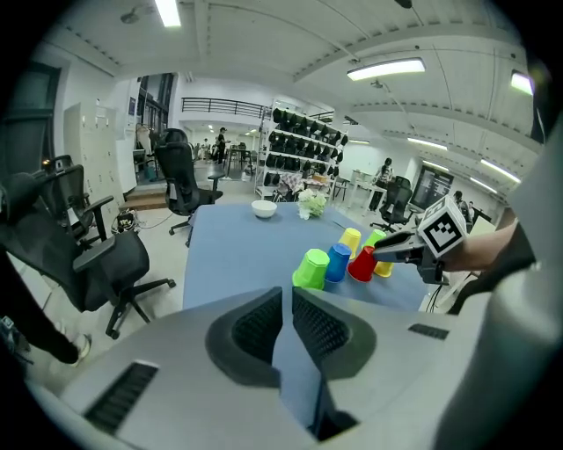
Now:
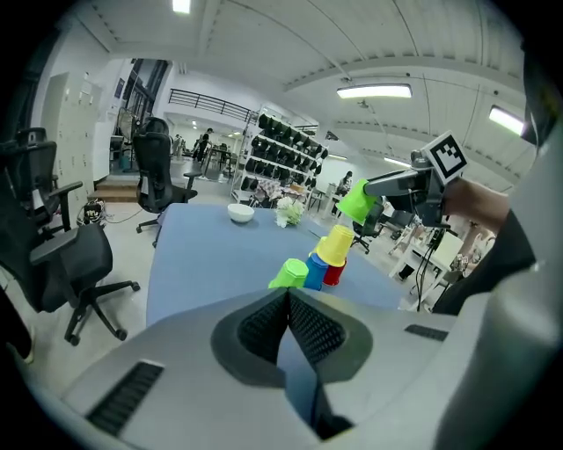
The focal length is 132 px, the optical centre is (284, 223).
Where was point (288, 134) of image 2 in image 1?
[304, 124]
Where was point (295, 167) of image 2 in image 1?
[315, 157]
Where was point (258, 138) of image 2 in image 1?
[274, 133]
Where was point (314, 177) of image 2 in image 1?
[336, 166]
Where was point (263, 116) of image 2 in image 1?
[276, 110]
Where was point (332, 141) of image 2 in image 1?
[350, 125]
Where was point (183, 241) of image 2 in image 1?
[213, 239]
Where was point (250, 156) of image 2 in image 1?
[269, 151]
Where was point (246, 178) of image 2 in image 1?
[268, 174]
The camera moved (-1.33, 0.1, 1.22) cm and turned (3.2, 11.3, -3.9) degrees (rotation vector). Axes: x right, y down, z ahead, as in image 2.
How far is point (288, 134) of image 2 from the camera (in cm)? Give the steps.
Match in image 1: (304, 124)
Lens distortion: too large to triangulate
Estimated depth ≈ 240.9 cm
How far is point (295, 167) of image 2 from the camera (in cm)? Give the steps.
Match in image 1: (315, 157)
Lens distortion: small
Corrected for the turn = (315, 157) rotated by (-3.2, -11.3, 3.9) degrees = (292, 169)
Parallax in x = 292 - 295 = -3 px, too small to triangulate
Estimated depth ≈ 293.3 cm
